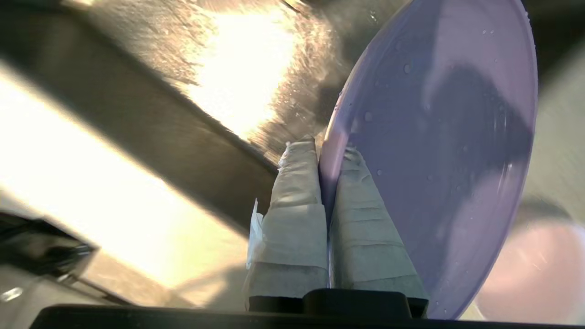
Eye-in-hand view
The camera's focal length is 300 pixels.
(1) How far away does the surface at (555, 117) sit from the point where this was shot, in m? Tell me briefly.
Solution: Seen from the camera, the surface at (555, 117) lies at a depth of 0.270 m.
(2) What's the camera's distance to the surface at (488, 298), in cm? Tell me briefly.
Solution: From where the picture was taken, the surface at (488, 298) is about 30.9 cm away.
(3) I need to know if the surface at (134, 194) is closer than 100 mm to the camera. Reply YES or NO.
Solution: NO.
